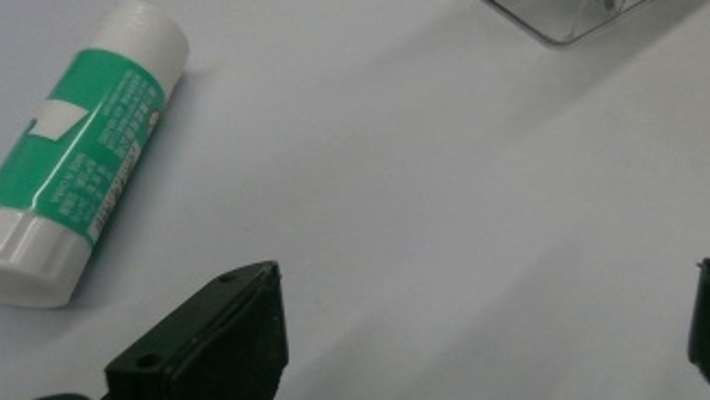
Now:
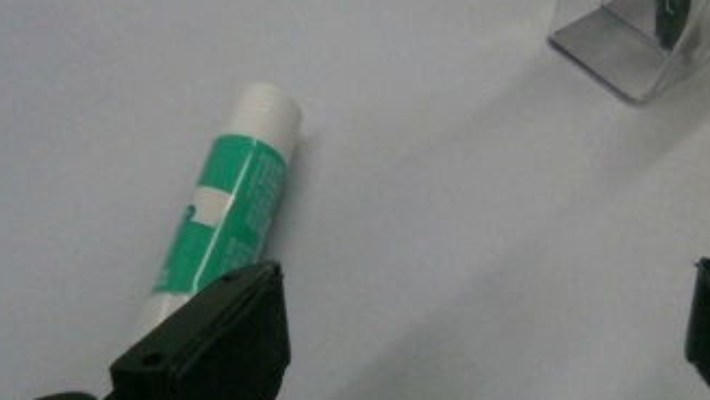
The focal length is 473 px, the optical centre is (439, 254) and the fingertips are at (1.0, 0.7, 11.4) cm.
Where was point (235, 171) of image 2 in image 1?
[99, 88]
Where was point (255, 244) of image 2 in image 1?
[114, 166]
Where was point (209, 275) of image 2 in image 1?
[51, 192]
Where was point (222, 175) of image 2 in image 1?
[82, 90]
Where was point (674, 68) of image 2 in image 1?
[595, 11]
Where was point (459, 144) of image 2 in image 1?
[366, 82]
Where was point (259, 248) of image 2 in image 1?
[122, 174]
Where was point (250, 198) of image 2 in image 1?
[108, 115]
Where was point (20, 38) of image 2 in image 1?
out of view
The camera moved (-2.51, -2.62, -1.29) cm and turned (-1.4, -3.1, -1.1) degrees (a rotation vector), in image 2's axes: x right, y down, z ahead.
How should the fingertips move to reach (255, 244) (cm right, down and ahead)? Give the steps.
In image 1: (114, 166)
Lens distortion: small
Corrected for the turn = (114, 166) rotated by (1.4, 3.1, 1.1) degrees = (151, 151)
Parallax in x = 151 - 255 = -104 px
Pixels from centre = 151 - 439 = -288 px
Depth = (focal length * move right - pixels from centre * move ahead) / parallax = (473 * (-2.51) - (-288) * (-1.29)) / (-104) = (-1187.23 - 371.52) / (-104) = -1558.75 / (-104) = 15.0 cm
Right of the camera = (x - centre x) * depth / focal length = (255 - 439) * 15.0 / 473 = -5.8 cm
Down from the camera = (y - centre y) * depth / focal length = (244 - 254) * 15.0 / 473 = -0.3 cm
From the fingertips = (right, down, depth) - fingertips = (-5.8, -0.3, 15.0) - (1.0, 0.7, 11.4) = (-6.8, -1.0, 3.6) cm
Between the fingers? no
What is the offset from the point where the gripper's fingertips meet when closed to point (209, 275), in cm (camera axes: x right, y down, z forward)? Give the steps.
In image 1: (51, 192)
Lens distortion: small
Corrected for the turn = (51, 192) rotated by (1.4, 3.1, 1.1) degrees = (92, 176)
Parallax in x = 92 - 209 = -117 px
Pixels from centre = 92 - 439 = -347 px
Depth = (focal length * move right - pixels from centre * move ahead) / parallax = (473 * (-2.51) - (-347) * (-1.29)) / (-117) = (-1187.23 - 447.63) / (-117) = -1634.86 / (-117) = 14.0 cm
Right of the camera = (x - centre x) * depth / focal length = (209 - 439) * 14.0 / 473 = -6.8 cm
Down from the camera = (y - centre y) * depth / focal length = (275 - 254) * 14.0 / 473 = 0.6 cm
From the fingertips = (right, down, depth) - fingertips = (-6.8, 0.6, 14.0) - (1.0, 0.7, 11.4) = (-7.8, -0.1, 2.6) cm
Between the fingers? no
